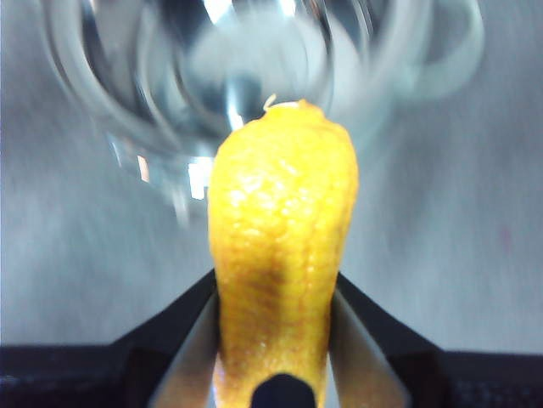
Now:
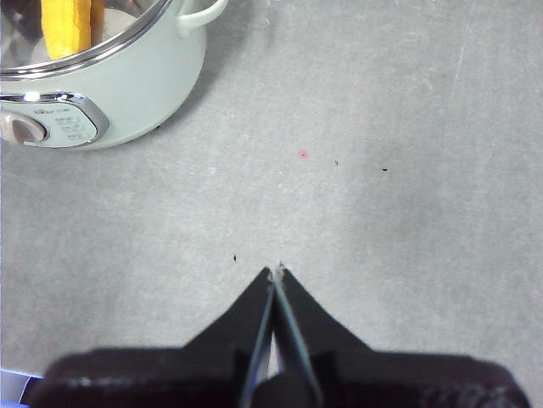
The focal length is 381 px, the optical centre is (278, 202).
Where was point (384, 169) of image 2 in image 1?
out of view
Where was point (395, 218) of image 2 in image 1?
out of view
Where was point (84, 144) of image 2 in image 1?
hidden
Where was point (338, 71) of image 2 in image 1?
out of view
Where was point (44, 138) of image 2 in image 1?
hidden
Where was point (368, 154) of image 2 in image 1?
out of view
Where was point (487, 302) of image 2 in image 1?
out of view
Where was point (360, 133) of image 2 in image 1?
out of view
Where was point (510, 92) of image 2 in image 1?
out of view
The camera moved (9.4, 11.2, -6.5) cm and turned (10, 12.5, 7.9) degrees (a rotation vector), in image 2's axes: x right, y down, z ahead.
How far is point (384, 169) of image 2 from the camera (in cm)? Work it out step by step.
Match in image 1: out of view, so can't triangulate
Depth ≈ 42.0 cm
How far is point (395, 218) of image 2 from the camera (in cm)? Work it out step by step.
Match in image 1: out of view, so can't triangulate
Depth ≈ 40.2 cm
